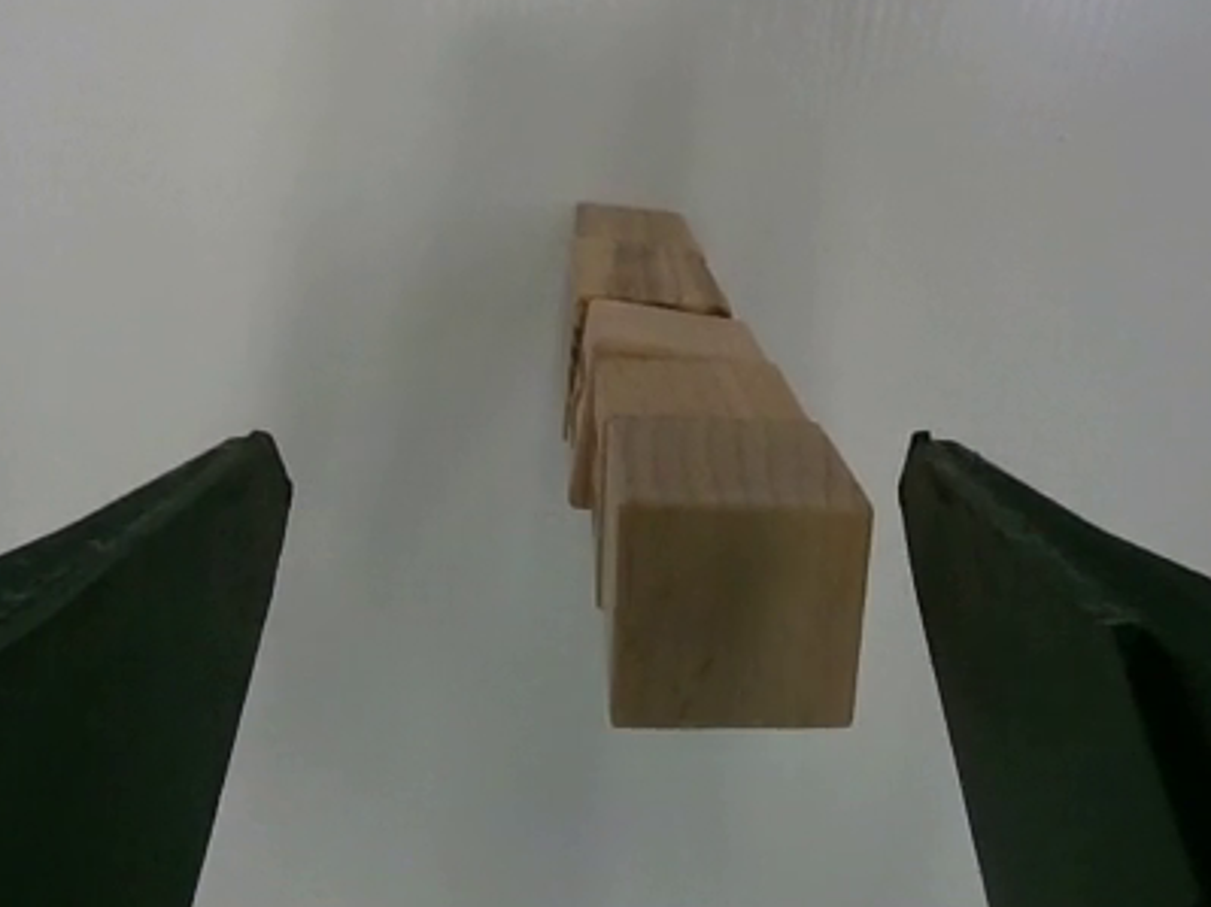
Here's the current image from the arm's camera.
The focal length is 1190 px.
the wood block at (736, 526) how wide
About 3 cm

The wood block at (736, 526) is how far from the camera?
About 14 cm

